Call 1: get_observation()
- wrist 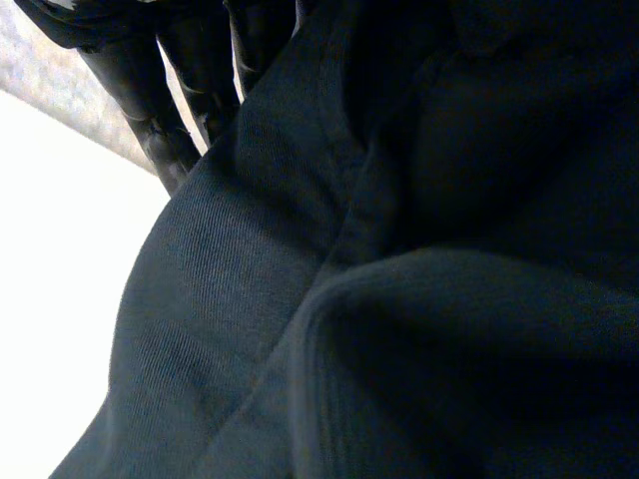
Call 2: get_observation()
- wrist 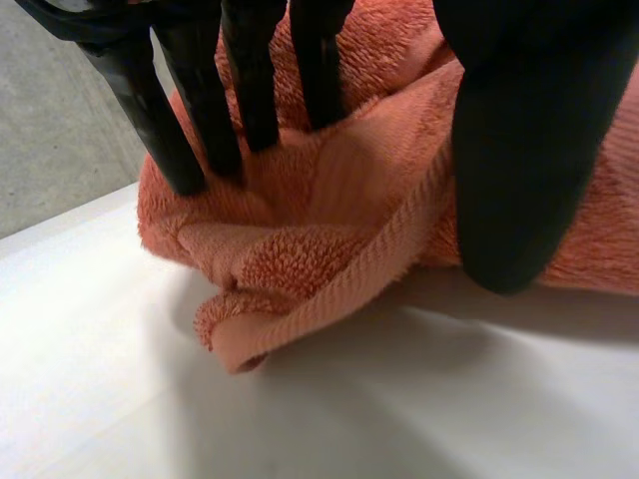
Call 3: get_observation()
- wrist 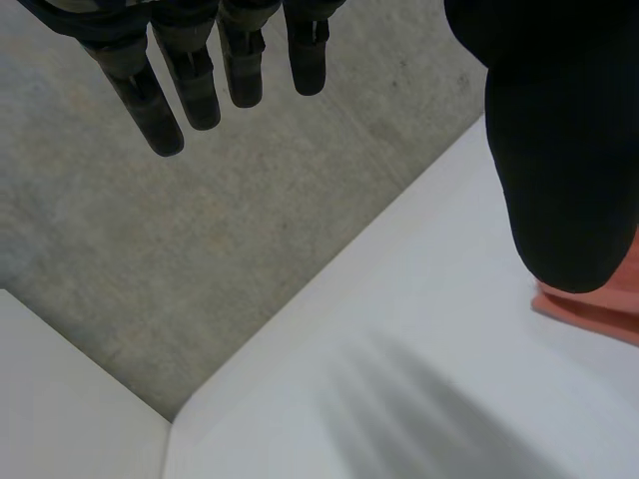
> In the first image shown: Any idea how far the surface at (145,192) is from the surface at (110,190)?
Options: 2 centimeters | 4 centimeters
4 centimeters
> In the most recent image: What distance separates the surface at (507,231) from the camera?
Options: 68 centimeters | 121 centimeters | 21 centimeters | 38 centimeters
38 centimeters
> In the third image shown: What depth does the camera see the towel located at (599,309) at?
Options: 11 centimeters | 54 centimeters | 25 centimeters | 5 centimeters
25 centimeters
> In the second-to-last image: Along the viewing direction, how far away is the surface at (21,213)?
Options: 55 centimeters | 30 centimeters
55 centimeters
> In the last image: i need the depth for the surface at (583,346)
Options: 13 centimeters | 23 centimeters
23 centimeters
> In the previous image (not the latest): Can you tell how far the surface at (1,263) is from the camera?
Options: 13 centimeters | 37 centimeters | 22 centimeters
37 centimeters
